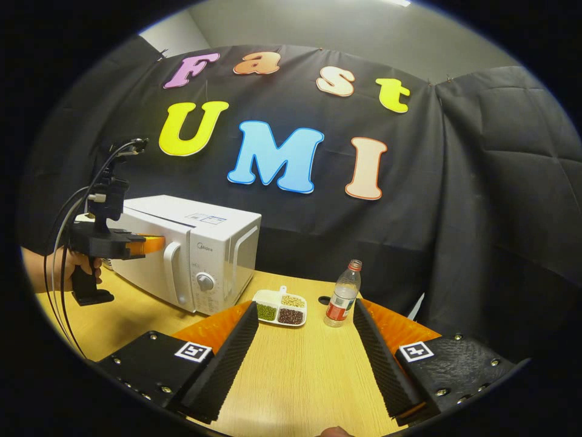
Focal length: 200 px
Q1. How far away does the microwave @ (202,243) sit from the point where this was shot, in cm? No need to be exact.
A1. 33 centimetres.

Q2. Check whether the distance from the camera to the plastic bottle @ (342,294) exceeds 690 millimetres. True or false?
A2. False.

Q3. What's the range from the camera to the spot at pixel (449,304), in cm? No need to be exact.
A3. 52 centimetres.

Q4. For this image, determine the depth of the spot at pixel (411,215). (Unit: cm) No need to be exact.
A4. 74 centimetres.

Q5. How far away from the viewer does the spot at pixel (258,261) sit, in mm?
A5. 814 millimetres.

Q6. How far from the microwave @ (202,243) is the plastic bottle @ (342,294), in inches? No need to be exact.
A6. 13 inches.

